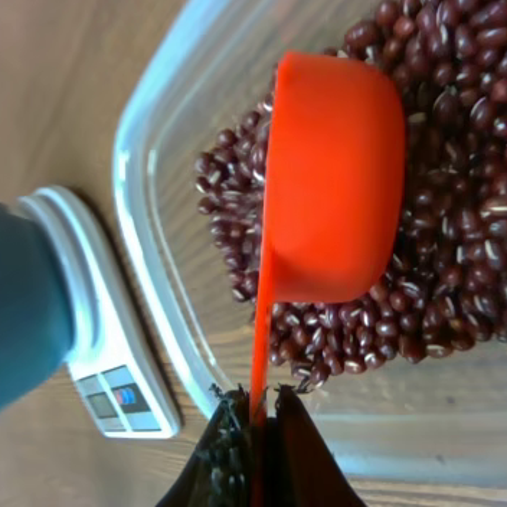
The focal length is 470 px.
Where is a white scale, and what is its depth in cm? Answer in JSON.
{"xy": [113, 365], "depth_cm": 35.6}
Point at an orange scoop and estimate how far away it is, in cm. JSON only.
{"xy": [337, 140], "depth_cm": 9.4}
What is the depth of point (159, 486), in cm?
41.2
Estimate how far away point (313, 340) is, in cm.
15.4
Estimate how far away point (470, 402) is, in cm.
16.6
